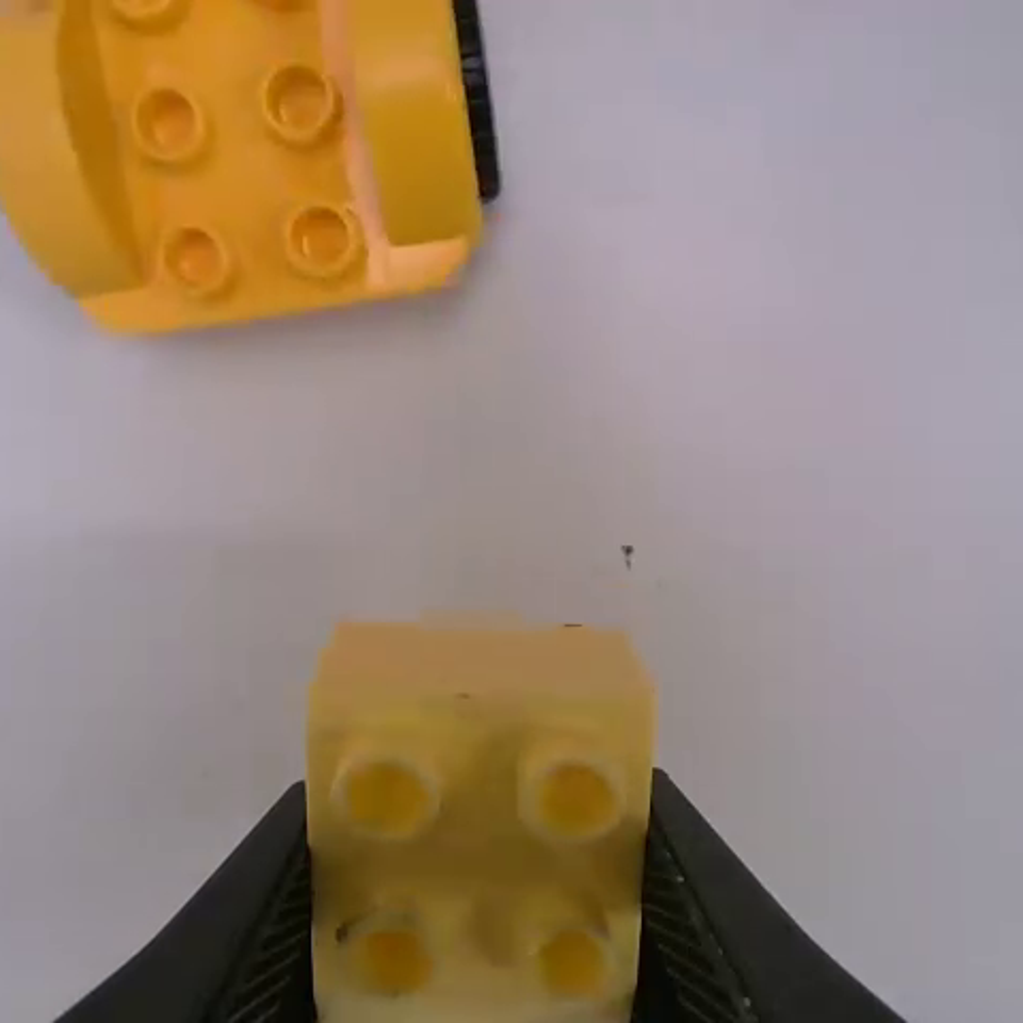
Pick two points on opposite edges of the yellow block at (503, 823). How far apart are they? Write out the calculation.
True size: about 3.2 cm
Endpoints: (307, 823), (646, 823)
Apparent size = 646 - 307 = 339 px
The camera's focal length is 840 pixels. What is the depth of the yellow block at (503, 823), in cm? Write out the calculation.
Depth = focal length * true size / apparent size = 840 * 3.2 / 339 = 7.9 cm
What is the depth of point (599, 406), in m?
0.13
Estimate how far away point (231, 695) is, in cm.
13.8
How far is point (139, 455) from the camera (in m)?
0.13
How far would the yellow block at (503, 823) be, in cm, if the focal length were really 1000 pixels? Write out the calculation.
Depth = focal length * true size / apparent size = 1000 * 3.2 / 339 = 9.4 cm
